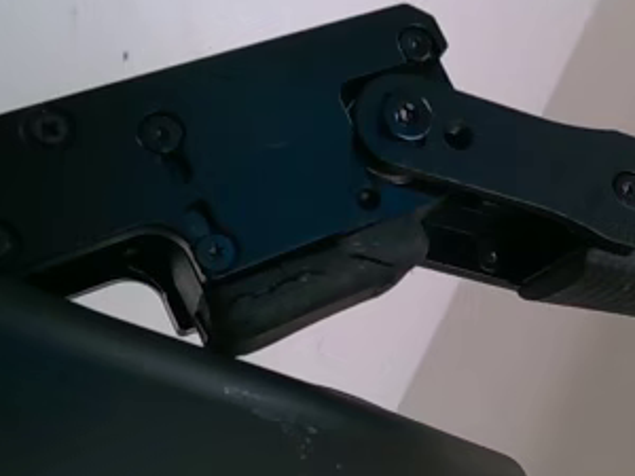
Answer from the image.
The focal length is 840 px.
Question: Answer this for the image: point (75, 49) closer to the camera than point (242, 117)? Reply YES or NO.
Answer: NO

Question: I'd like to know which is nearer the camera: point (257, 115) or point (79, 85). Reply in plain English.
Answer: Of point (257, 115) and point (79, 85), the lower depth value goes to point (257, 115).

Question: Please estimate how far point (79, 85) lies from point (606, 206). Reply in plain English.
Answer: A straight line from point (79, 85) to point (606, 206) would be 275 millimeters long.

Question: Work out which of point (606, 206) and point (602, 428) is closer to the camera. Reply in plain English.
Answer: Measured from the camera, the closer of point (606, 206) and point (602, 428) is point (606, 206).

Question: From this vantage point, how far off is point (574, 333)? Reply in plain English.
Answer: The depth of point (574, 333) is 801 millimeters.

